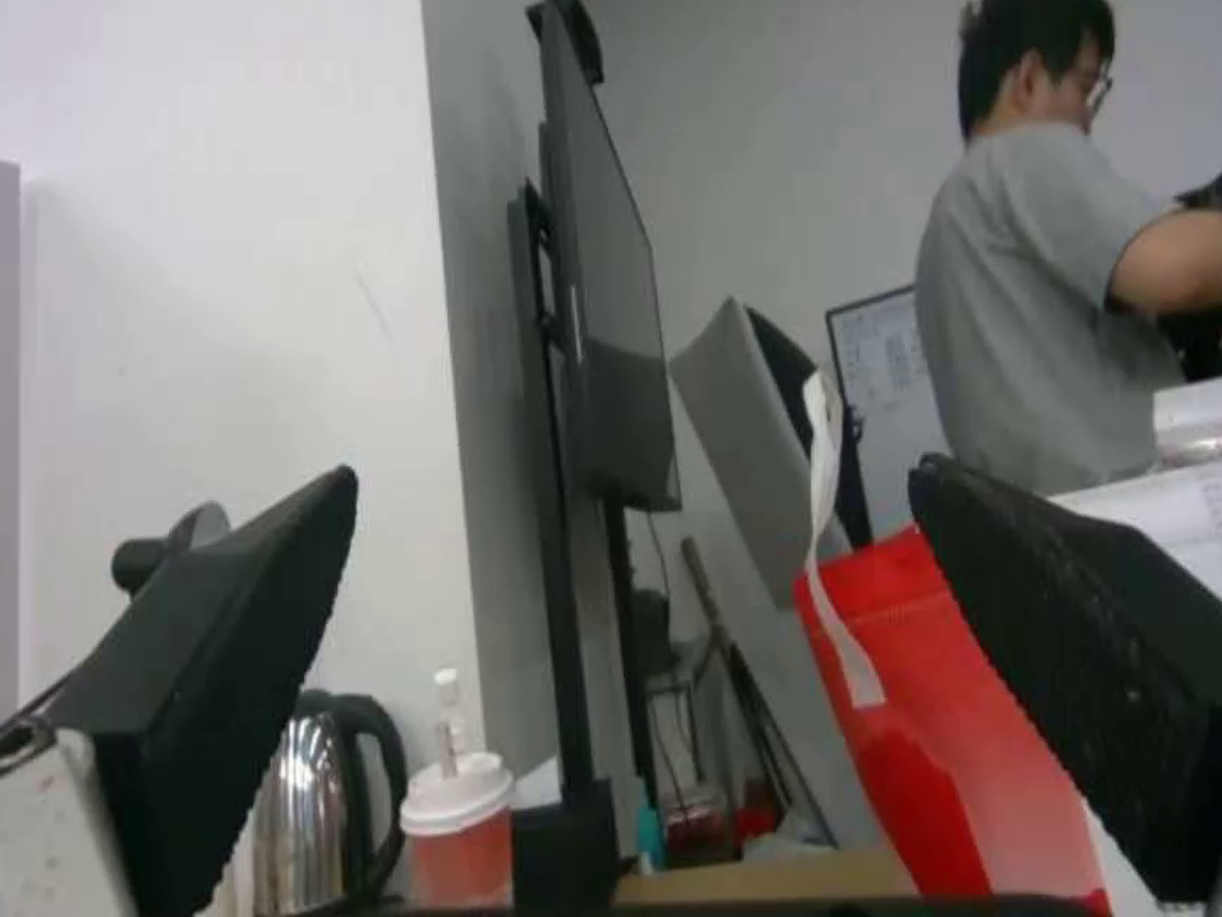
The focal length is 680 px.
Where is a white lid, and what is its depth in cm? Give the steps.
Position in the image: (445, 806)
Edge pixels: (401, 812), (511, 777)
Span in pixels = sqrt((511 - 401)^2 + (812 - 777)^2) = 115 px
Physical span: about 8.5 cm
Depth = focal length * physical span / span in pixels = 680 * 8.5 / 115 = 50.3 cm
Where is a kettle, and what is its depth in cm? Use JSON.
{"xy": [314, 862], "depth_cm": 86.6}
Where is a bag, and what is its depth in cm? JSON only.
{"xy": [976, 802], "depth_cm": 33.5}
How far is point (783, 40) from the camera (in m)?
3.390
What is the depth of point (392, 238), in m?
1.092
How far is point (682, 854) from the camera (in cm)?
137.5
